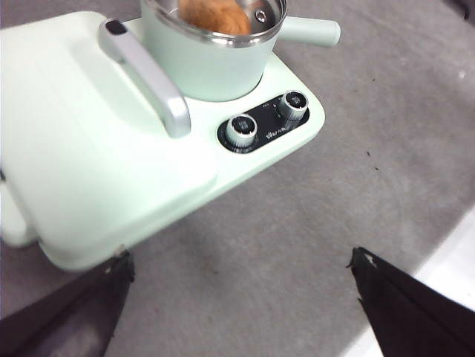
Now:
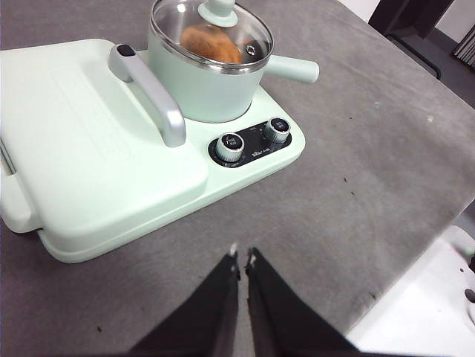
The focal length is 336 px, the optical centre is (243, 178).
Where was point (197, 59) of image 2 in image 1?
[198, 33]
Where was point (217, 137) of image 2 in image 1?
[226, 120]
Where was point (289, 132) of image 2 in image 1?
[306, 108]
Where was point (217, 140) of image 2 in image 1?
[226, 123]
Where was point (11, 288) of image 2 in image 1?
[19, 298]
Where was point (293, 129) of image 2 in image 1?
[311, 103]
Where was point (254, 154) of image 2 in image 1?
[268, 135]
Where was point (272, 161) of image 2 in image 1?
[289, 142]
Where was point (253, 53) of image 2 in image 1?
[264, 19]
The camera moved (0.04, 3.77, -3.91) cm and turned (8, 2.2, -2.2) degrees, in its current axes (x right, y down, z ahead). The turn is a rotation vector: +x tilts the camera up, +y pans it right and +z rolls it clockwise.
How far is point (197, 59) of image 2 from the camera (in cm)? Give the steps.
Match in image 1: (198, 33)
Lens distortion: small
With the camera's turn undone = (198, 33) rotated by (-8, -2.2, 2.2) degrees = (192, 83)
Disparity in y = 83 − 59 = 24 px
Pixels from centre = 83 − 178 = -95 px
Depth = (focal length × move down − pixels from centre × move ahead) ÷ disparity = (336 × 3.77 − (-95) × (-3.91)) ÷ 24 = (1266.72 − 371.45) ÷ 24 = 895.27 ÷ 24 = 37.3 cm
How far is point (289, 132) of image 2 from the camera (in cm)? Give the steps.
Match in image 1: (306, 108)
Lens distortion: small
With the camera's turn undone = (306, 108) rotated by (-8, -2.2, 2.2) degrees = (293, 158)
Disparity in y = 158 − 132 = 26 px
Pixels from centre = 158 − 178 = -20 px
Depth = (focal length × move down − pixels from centre × move ahead) ÷ disparity = (336 × 3.77 − (-20) × (-3.91)) ÷ 26 = (1266.72 − 78.2) ÷ 26 = 1188.52 ÷ 26 = 45.7 cm
